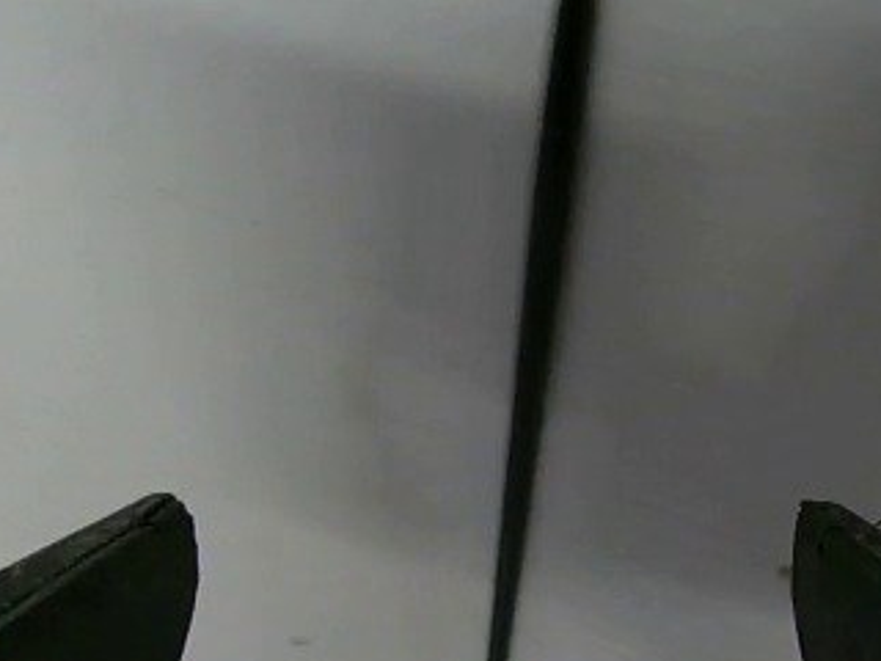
In this image, how far are the gripper's fingertips from the thin black stick at (576, 28) in millimetres? Roughly is fine. 68mm
